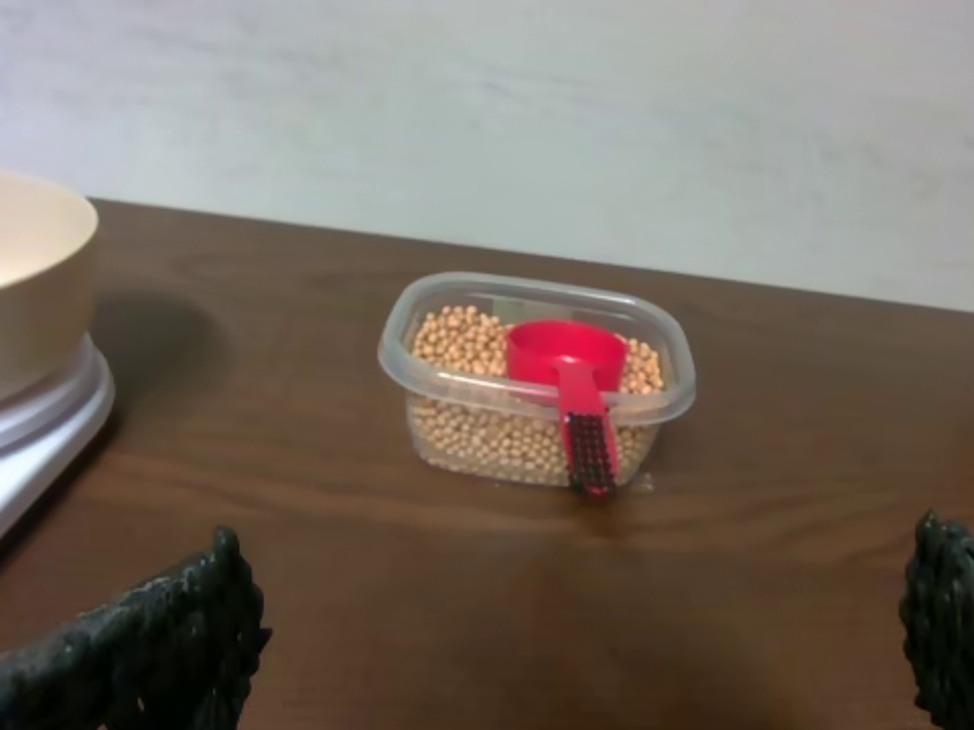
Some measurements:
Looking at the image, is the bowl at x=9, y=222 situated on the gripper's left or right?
Left
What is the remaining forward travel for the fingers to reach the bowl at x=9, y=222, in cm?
Approximately 25.9 centimeters
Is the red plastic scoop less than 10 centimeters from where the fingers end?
No
